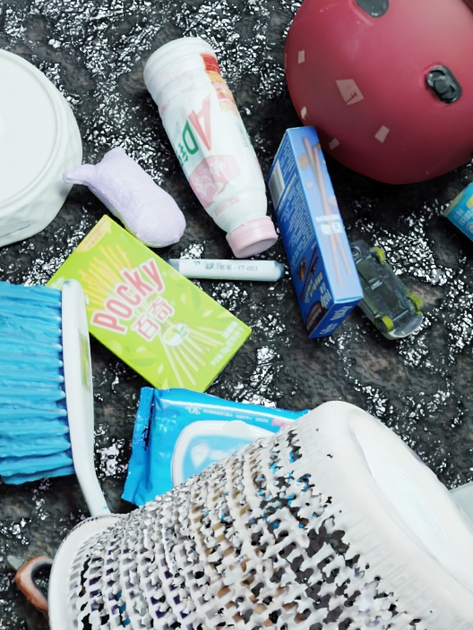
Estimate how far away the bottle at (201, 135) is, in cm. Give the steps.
Edges: (168, 43), (258, 254)
Actual size ≈ 20.2 cm
Size in pixels = sqrt((258 - 168)^2 + (254 - 43)^2) = 229 px
Focal length ≈ 820 px
Depth = focal length * actual size / size in pixels = 820 * 20.2 / 229 = 72.3 cm
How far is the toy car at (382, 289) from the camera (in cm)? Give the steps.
Edges: (350, 243), (418, 329)
Actual size ≈ 9.2 cm
Size in pixels = sqrt((418 - 350)^2 + (329 - 243)^2) = 110 px
Depth = focal length * actual size / size in pixels = 820 * 9.2 / 110 = 68.6 cm
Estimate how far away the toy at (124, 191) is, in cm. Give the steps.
Edges: (81, 164), (178, 241)
Actual size ≈ 10.7 cm
Size in pixels = sqrt((178 - 81)^2 + (241 - 164)^2) = 124 px
Depth = focal length * actual size / size in pixels = 820 * 10.7 / 124 = 70.8 cm
